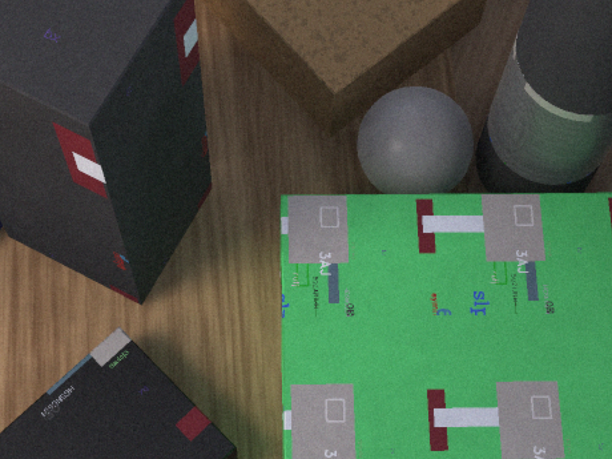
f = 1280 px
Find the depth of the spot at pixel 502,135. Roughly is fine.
597 millimetres.
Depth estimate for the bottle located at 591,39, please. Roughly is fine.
500 millimetres.
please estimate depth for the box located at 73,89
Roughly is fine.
439 millimetres.
